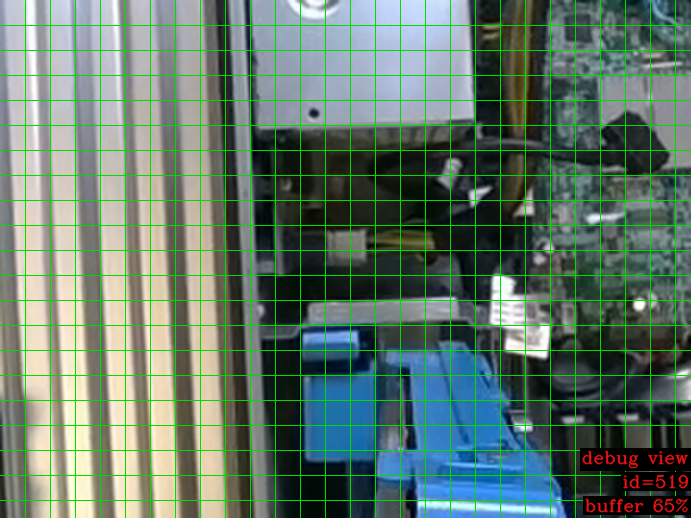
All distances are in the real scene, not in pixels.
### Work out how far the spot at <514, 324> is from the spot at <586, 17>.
5.7 in

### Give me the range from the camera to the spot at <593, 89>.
16.1 in

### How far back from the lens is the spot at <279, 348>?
11.5 in

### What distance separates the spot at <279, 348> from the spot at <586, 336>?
7.1 in

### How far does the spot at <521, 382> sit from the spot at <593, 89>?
5.3 in

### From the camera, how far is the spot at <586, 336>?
16.5 in

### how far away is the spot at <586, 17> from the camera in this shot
16.0 in

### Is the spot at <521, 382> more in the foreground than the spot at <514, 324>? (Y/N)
N

